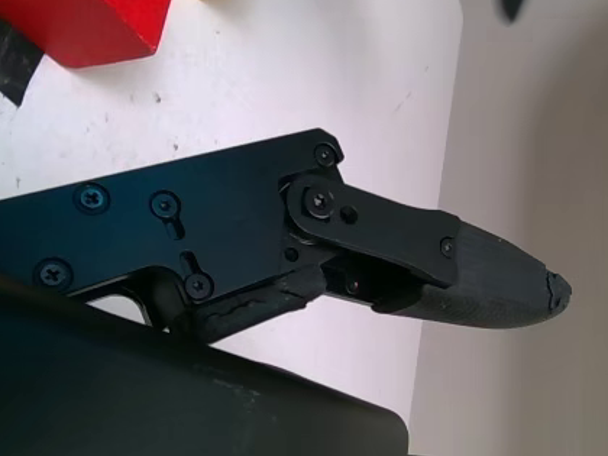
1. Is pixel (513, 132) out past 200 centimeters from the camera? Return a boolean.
False
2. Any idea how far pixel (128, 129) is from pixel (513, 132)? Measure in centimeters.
73.2 centimeters.
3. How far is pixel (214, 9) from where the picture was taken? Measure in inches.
13.5 inches.
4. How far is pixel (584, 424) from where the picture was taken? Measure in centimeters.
64.9 centimeters.
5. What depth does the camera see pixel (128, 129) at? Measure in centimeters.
28.1 centimeters.
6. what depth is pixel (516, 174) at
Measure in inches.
33.1 inches.
